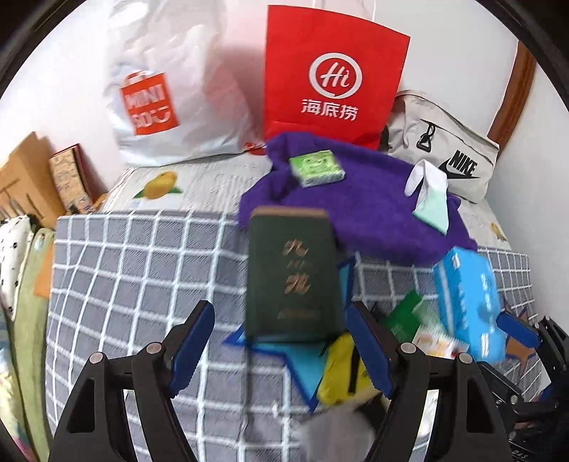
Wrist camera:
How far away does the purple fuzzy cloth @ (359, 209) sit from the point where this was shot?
The estimated depth of the purple fuzzy cloth @ (359, 209) from the camera is 29.8 cm.
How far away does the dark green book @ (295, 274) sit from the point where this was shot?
The estimated depth of the dark green book @ (295, 274) from the camera is 17.2 cm.
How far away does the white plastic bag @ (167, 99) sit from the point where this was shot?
The estimated depth of the white plastic bag @ (167, 99) from the camera is 21.1 cm.
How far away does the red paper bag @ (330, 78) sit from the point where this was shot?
The estimated depth of the red paper bag @ (330, 78) from the camera is 26.4 cm.
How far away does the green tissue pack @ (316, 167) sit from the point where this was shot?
The estimated depth of the green tissue pack @ (316, 167) from the camera is 30.6 cm.
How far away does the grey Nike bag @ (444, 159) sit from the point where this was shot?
The estimated depth of the grey Nike bag @ (444, 159) from the camera is 32.4 cm.
